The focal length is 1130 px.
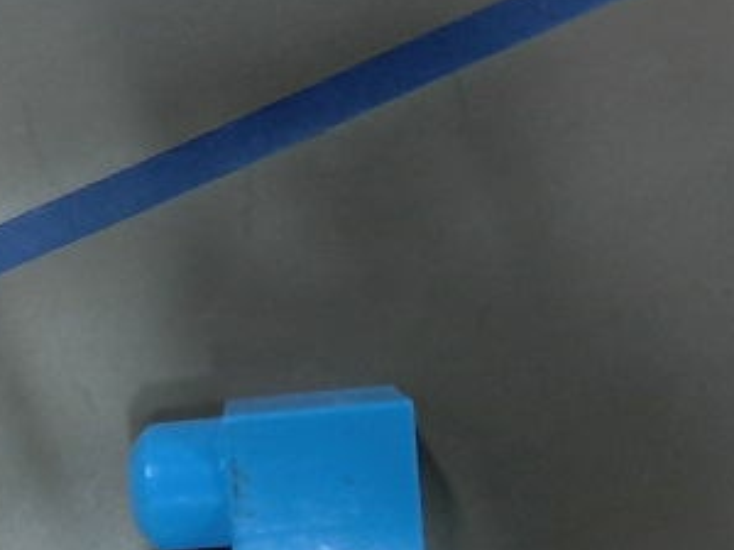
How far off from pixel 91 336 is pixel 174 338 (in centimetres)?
1.8

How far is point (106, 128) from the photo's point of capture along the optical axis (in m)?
0.242

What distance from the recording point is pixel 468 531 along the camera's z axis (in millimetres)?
251

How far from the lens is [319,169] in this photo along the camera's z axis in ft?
0.809

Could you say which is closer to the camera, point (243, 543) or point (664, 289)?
point (243, 543)

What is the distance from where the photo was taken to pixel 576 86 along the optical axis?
0.253 metres

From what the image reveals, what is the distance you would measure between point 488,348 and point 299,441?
55 mm

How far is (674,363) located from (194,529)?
11.1 centimetres

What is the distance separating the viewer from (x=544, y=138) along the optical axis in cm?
25.2

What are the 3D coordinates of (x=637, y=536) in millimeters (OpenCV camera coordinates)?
(60, 58, 255)

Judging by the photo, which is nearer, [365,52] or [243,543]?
[243,543]

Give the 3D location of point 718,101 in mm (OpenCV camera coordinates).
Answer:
(74, -36, 256)

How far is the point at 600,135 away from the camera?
25.3 cm

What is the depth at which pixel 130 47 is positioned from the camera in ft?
0.796

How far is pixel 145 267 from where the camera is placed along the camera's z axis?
24.3 cm

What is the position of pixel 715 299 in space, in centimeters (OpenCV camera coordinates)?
(7.5, 0.6, 25.6)

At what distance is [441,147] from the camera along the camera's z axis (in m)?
0.249

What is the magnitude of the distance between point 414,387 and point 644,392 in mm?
50

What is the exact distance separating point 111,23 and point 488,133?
0.274ft

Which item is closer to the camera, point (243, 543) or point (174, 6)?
point (243, 543)

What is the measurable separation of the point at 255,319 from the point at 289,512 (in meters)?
0.048
